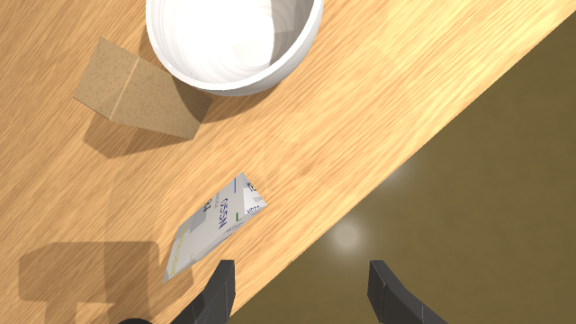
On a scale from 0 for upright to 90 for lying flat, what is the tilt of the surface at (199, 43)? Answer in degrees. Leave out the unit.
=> 42
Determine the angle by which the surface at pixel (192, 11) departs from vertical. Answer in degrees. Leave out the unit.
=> 34
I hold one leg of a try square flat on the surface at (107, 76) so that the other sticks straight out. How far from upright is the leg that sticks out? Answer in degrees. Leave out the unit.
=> 0
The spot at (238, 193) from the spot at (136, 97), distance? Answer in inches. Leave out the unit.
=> 4.1
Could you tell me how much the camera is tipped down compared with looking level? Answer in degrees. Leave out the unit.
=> 77
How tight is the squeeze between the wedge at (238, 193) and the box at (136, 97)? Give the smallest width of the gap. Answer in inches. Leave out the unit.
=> 2.4
